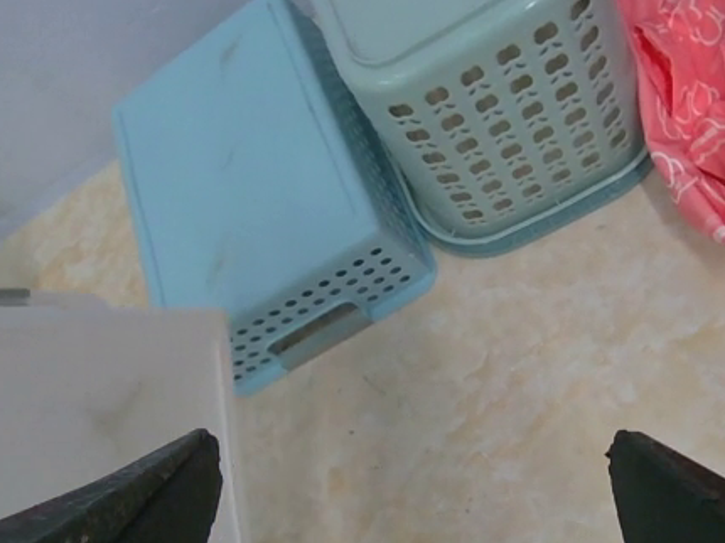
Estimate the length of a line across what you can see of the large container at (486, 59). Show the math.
True size ≈ 15.7 cm
Edge pixels: (364, 109), (621, 23)
Size in the image = √((621 - 364)² + (109 - 23)²) = 271 px
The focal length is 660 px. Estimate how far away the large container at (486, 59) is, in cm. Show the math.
Distance = focal length × true size / size in the image = 660 × 15.7 / 271 = 38.2 cm
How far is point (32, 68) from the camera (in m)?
0.593
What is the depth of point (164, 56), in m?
0.624
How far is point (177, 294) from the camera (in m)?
0.491
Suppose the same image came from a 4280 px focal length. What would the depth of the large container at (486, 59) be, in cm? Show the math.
Distance = focal length × true size / size in the image = 4280 × 15.7 / 271 = 248.0 cm
